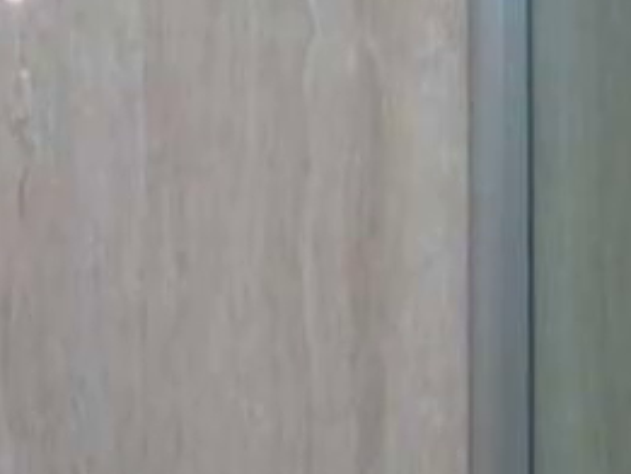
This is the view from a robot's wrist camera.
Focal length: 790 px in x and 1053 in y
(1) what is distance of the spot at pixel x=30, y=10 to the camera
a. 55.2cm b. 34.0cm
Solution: a
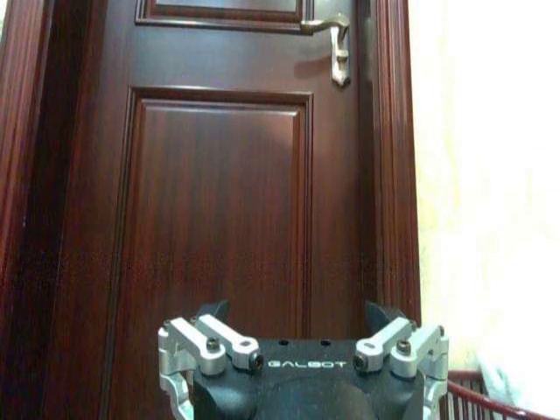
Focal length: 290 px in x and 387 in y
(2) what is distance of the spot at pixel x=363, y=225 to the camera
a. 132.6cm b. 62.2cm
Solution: b
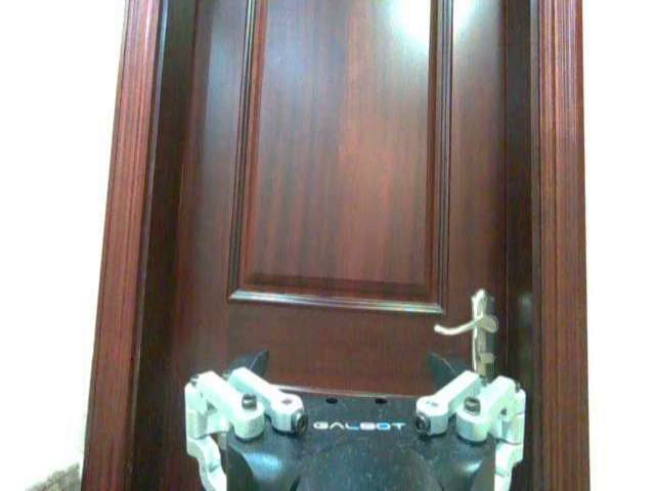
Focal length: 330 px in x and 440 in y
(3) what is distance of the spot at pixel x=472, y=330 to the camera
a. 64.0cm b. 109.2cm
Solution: a
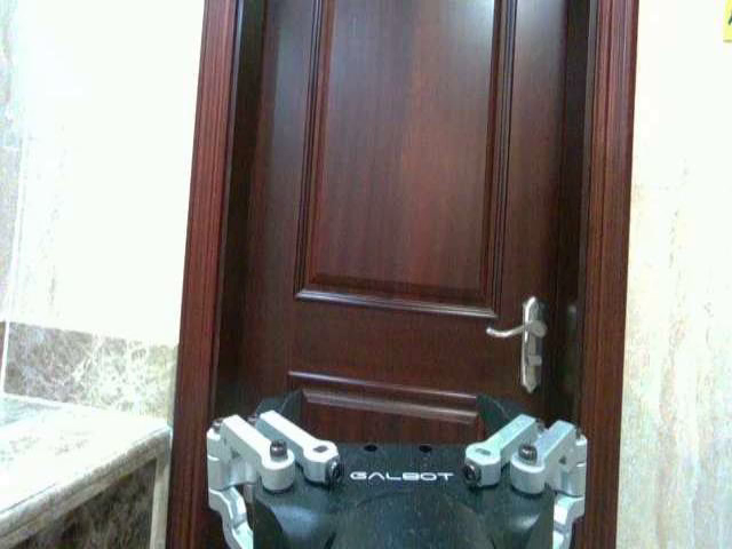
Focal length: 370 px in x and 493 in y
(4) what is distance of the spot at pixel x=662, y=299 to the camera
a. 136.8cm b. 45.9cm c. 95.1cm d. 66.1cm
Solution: d
